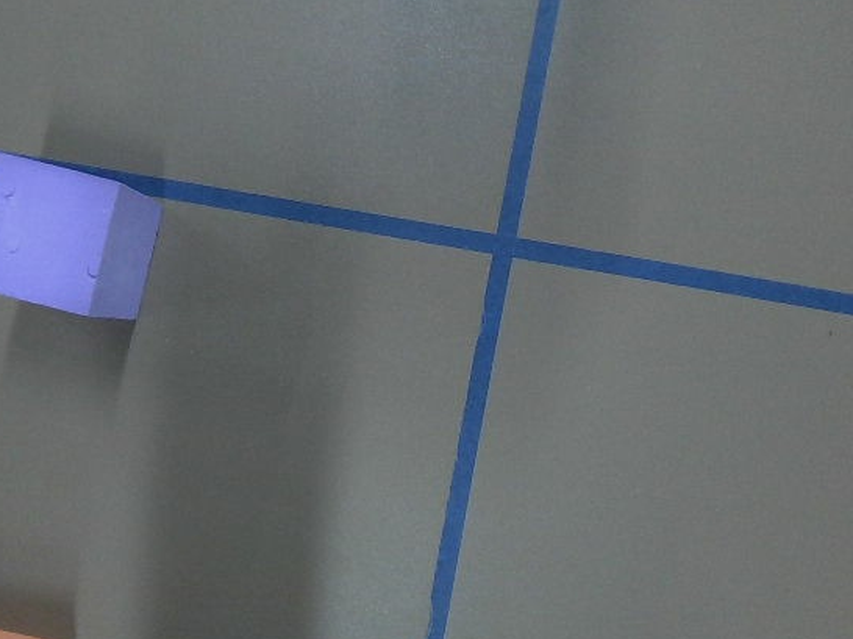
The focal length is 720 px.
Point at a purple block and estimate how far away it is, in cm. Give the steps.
Pixel: (60, 238)
Endpoints: (45, 303), (78, 172)
Span in the image = √((78 − 45)² + (303 − 172)²) = 135 px
True span ≈ 5.8 cm
Depth = focal length × true span / span in the image = 720 × 5.8 / 135 = 30.9 cm
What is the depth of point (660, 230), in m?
0.356
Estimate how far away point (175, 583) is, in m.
0.365
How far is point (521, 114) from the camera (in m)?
0.359
